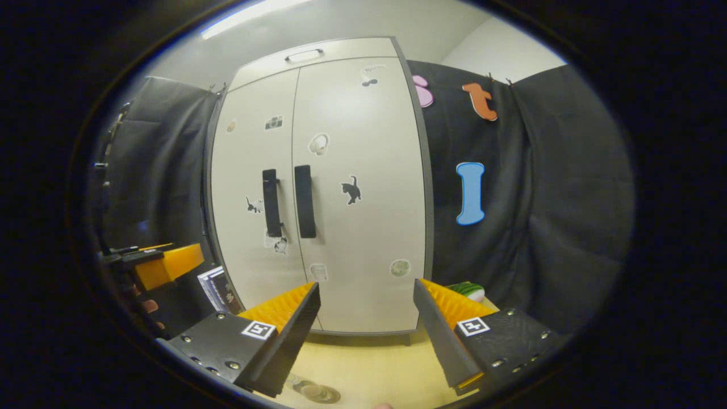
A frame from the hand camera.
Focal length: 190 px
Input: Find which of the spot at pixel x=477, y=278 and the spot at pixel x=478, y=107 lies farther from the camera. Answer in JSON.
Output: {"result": "spot at pixel x=477, y=278"}
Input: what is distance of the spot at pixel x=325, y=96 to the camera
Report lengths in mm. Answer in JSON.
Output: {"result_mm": 309}
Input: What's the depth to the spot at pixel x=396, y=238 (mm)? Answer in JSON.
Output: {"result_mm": 337}
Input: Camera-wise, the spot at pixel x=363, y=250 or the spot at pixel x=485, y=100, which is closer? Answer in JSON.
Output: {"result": "spot at pixel x=363, y=250"}
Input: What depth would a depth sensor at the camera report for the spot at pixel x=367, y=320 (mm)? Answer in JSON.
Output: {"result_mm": 372}
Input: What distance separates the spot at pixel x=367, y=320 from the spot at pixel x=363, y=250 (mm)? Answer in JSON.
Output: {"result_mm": 226}
